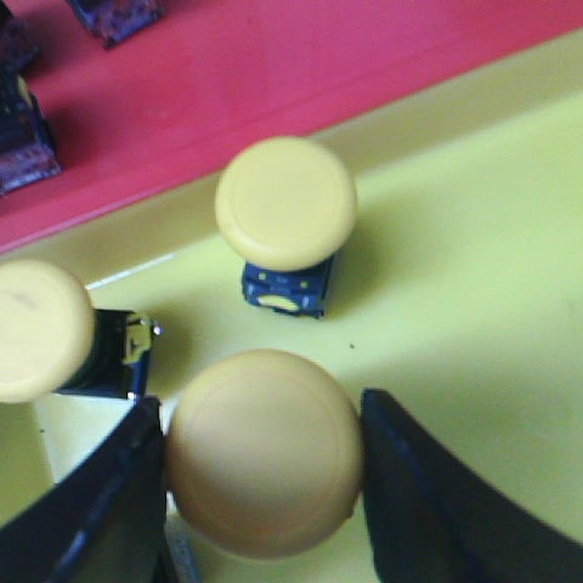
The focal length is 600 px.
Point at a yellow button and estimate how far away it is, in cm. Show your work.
Position in the image: (284, 193)
Edge pixels: (238, 155), (335, 252)
Size in the image = sqrt((335 - 238)^2 + (252 - 155)^2) = 137 px
True size: about 3.8 cm
Distance = focal length * true size / size in the image = 600 * 3.8 / 137 = 16.6 cm
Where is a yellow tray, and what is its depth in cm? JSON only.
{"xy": [493, 279], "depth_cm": 22.4}
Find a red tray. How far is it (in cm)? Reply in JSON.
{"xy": [150, 114], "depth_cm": 25.6}
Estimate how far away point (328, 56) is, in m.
0.256
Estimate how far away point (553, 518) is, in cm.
19.9
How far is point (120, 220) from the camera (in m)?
0.218
